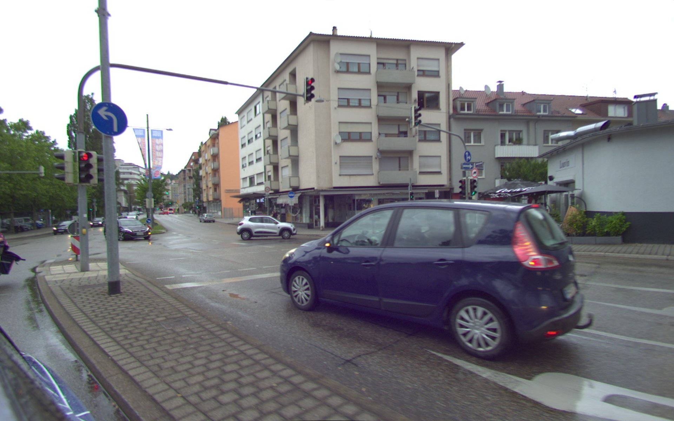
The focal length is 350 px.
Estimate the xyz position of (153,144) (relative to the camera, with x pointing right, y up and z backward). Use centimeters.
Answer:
(-1851, 659, -3640)

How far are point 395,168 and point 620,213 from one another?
19363 millimetres

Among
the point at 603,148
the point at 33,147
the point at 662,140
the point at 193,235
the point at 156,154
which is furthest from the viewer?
the point at 33,147

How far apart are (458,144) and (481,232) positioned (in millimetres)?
30824

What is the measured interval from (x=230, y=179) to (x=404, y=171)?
46.2 m

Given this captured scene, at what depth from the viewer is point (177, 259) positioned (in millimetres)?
12472

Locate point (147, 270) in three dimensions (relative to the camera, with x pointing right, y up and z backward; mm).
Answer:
(-5208, -1690, -9909)

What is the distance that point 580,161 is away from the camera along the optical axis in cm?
1611

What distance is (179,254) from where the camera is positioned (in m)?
13.8

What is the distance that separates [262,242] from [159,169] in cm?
2178

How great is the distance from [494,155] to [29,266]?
33.6 metres

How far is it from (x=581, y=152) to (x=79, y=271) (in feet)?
65.6

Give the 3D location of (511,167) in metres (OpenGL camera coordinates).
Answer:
(15.96, 3.58, -30.99)

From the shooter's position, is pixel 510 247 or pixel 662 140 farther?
pixel 662 140

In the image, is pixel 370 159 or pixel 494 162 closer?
pixel 370 159

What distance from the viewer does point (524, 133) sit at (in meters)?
33.7

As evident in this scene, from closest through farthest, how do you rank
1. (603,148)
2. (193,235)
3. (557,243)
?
1. (557,243)
2. (603,148)
3. (193,235)

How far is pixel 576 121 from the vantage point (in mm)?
34771

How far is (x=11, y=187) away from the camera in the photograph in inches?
1377

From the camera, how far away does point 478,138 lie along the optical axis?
108ft

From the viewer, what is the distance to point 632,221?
13108 mm

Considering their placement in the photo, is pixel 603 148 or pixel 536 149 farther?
pixel 536 149

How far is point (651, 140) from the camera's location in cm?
1264
